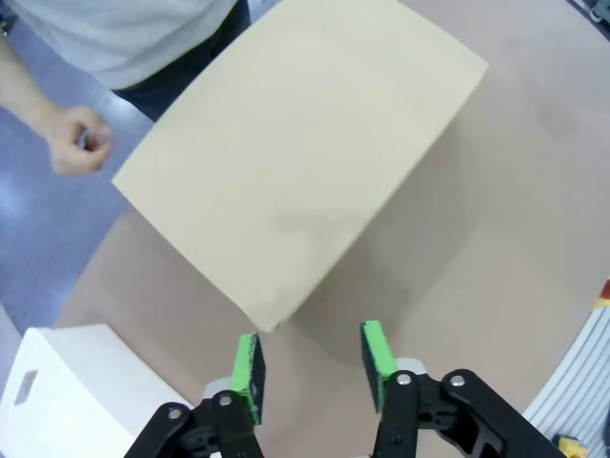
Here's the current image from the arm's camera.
Prompt: Out of the spot at [234, 296] and the spot at [560, 245], which is closer in?
Response: The spot at [234, 296]

Prompt: Is the distance from the camera to the spot at [478, 364] greater than the distance to the spot at [493, 411]? (Y/N)
Response: Y

Prompt: Which is nearer in depth, the spot at [237, 121] or the spot at [14, 234]?
Response: The spot at [237, 121]

Prompt: How far is the spot at [478, 364] to the spot at [560, 245]? Round it.
Response: 20 cm

Prompt: How far does the spot at [199, 137] lie from the point of view of this shot? Round it.
Response: 30 cm

